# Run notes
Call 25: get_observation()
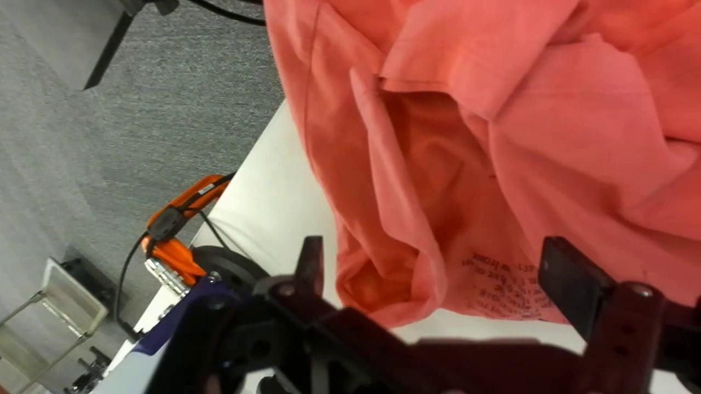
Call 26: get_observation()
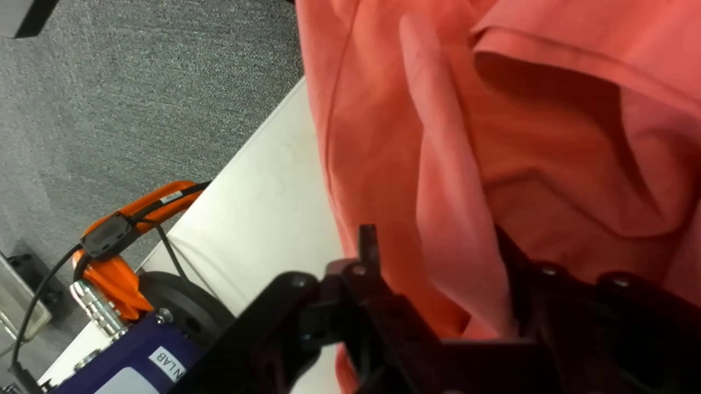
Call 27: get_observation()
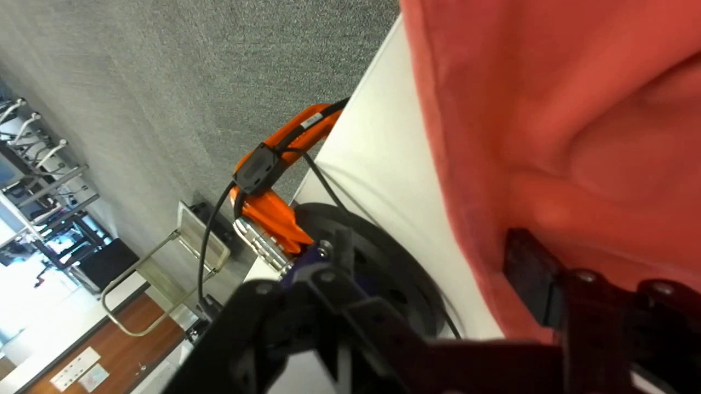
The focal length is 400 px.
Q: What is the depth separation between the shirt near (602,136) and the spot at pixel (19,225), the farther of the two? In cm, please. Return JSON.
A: {"result_cm": 449.3}
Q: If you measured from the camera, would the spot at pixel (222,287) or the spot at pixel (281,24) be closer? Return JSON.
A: {"result": "spot at pixel (281,24)"}
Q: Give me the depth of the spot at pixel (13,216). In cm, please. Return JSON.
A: {"result_cm": 447.2}
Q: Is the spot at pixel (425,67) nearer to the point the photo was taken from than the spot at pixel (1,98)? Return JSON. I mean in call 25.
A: {"result": true}
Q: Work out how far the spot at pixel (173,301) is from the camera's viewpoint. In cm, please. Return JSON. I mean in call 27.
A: {"result_cm": 301.4}
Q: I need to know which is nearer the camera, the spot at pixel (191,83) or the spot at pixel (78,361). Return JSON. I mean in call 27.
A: {"result": "spot at pixel (191,83)"}
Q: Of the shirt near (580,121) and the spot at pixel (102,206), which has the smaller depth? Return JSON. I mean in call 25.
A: {"result": "shirt near (580,121)"}
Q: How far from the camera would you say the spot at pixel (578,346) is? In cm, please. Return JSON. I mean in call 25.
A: {"result_cm": 31.9}
